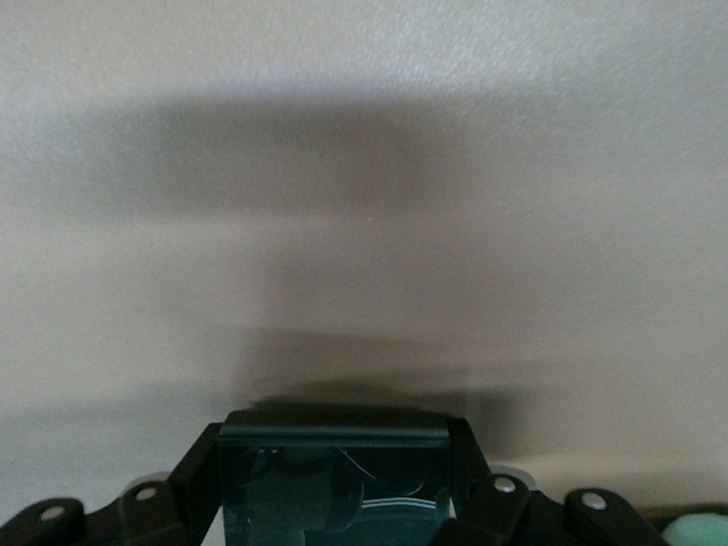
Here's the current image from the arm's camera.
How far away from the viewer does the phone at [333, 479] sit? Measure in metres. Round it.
0.13 metres
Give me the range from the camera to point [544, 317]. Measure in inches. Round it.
5 inches
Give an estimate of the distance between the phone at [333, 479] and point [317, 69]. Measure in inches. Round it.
4 inches
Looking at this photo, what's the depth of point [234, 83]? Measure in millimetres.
111 millimetres
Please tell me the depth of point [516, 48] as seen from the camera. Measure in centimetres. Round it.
10 centimetres
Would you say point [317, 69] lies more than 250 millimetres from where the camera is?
no
